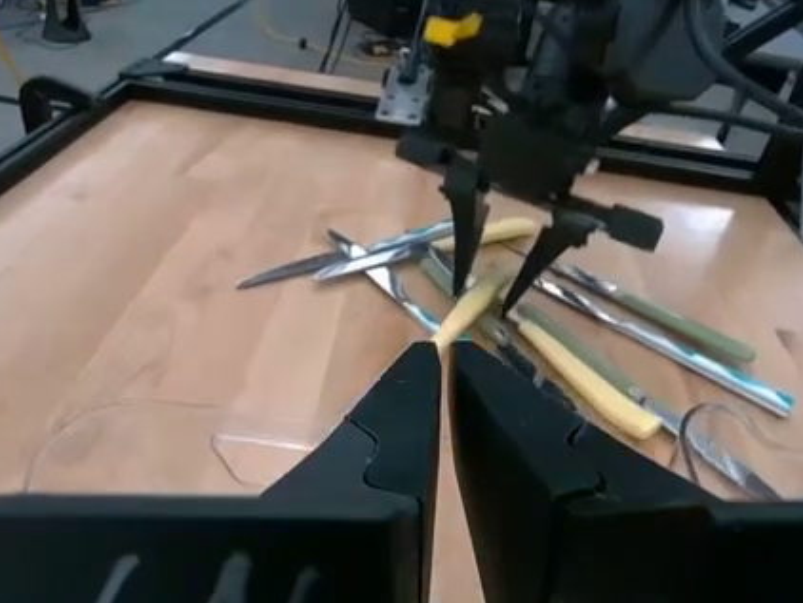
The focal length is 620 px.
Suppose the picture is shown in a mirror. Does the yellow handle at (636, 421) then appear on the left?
yes
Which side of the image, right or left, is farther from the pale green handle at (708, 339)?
left
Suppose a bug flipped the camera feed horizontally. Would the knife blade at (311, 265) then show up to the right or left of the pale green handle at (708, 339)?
right
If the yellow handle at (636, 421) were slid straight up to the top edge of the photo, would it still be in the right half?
yes
